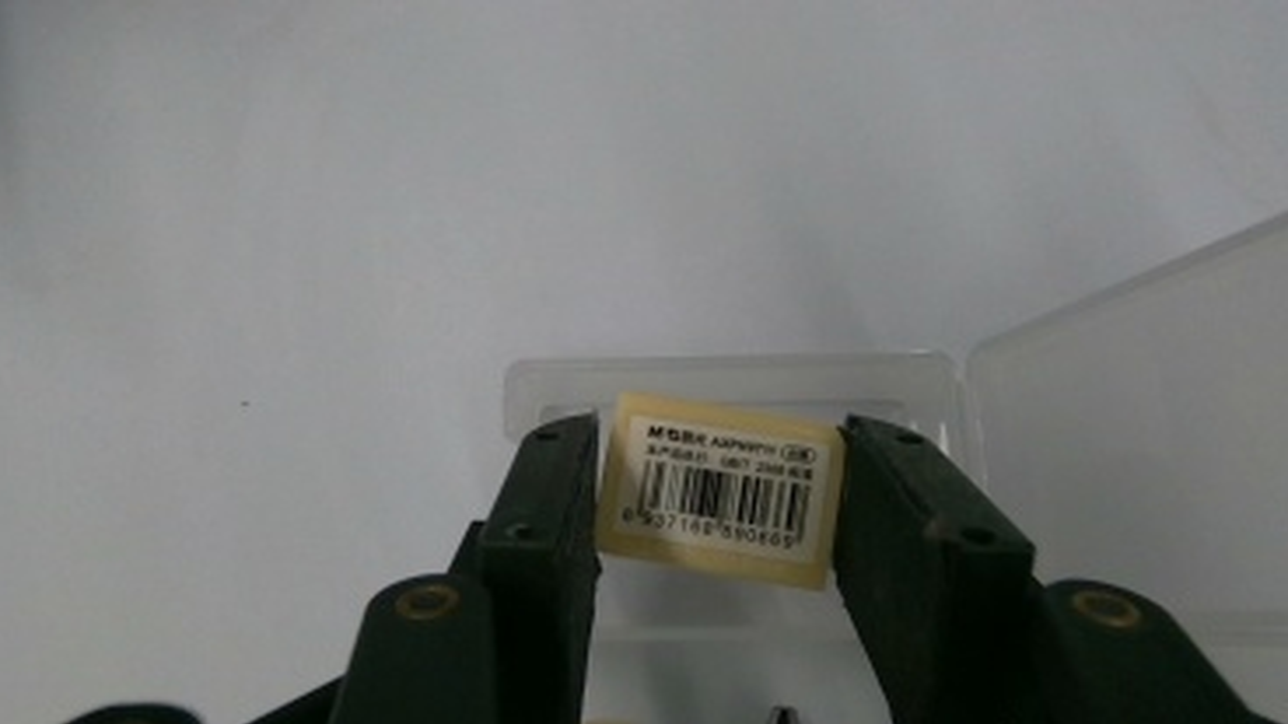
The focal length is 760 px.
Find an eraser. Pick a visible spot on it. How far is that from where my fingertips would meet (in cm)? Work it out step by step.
Where the fingertips would meet: at (703, 463), depth ≈ 11.2 cm
Eraser: at (715, 484), depth ≈ 8.6 cm
Ahead = object depth − fingertip depth = 8.6 − 11.2 = -2.6 cm
Right of the fingertips ≈ -0.1 cm
Down from the fingertips ≈ 0.1 cm
Straight-line distance = √(ahead² + right² + down²) = √((-2.6)² + (-0.1)² + 0.1²) = 2.6 cm
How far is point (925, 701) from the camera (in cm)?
7.0
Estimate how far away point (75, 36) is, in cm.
16.9
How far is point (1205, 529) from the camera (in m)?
0.131
